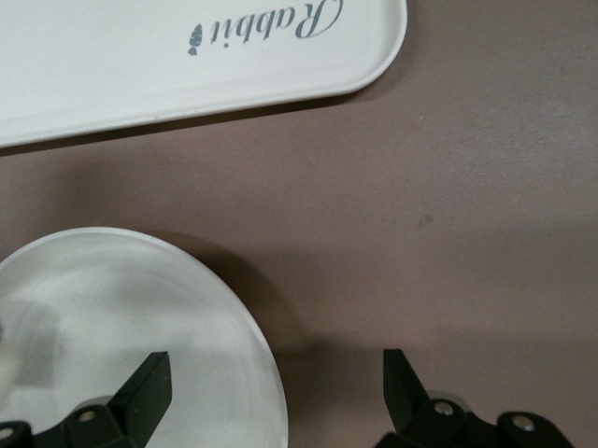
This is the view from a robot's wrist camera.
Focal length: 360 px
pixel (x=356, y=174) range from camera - 188 mm
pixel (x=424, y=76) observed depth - 181 mm
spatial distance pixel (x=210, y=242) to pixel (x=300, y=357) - 80 mm
